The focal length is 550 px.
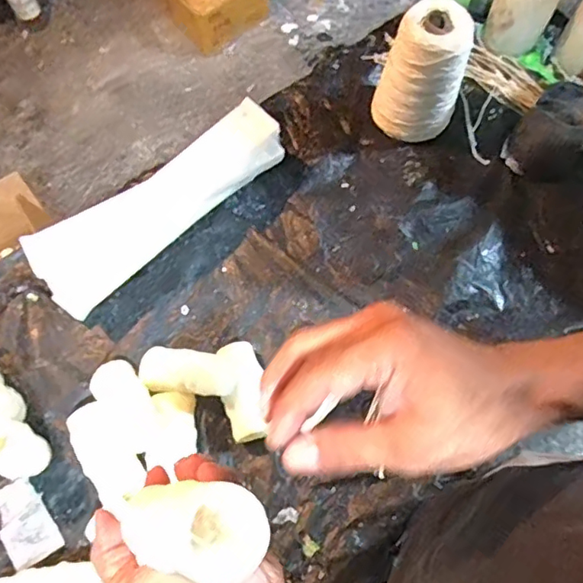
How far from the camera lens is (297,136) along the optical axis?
2.803ft

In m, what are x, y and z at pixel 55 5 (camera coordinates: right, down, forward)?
(-0.934, -1.130, 2.165)

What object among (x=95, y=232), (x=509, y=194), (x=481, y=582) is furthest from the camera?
(x=509, y=194)

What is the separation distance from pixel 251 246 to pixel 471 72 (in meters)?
0.463

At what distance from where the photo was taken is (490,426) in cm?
27.4

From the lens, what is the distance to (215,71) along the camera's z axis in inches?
75.51

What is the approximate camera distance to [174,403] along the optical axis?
2.207 ft

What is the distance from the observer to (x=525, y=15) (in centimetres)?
83.5

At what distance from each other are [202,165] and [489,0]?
560mm

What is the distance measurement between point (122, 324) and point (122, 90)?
147.2 cm

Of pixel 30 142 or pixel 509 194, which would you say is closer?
pixel 509 194

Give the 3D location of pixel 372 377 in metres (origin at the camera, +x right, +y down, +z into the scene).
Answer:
(0.040, 0.042, 0.270)

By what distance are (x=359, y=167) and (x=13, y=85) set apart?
1.840 meters

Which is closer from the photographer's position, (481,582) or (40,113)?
(481,582)

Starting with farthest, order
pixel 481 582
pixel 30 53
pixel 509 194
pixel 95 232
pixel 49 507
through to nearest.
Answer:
pixel 30 53
pixel 509 194
pixel 95 232
pixel 49 507
pixel 481 582

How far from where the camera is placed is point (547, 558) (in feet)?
0.878

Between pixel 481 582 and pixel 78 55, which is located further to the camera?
pixel 78 55

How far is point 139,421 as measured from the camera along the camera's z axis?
2.192 feet

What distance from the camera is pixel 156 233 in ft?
2.538

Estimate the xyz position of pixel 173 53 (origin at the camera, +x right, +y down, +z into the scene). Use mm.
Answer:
(-471, -950, 2190)

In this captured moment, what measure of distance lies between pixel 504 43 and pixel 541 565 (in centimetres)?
85.5

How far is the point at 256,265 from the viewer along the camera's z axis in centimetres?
77.0

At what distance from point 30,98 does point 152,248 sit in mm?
1539
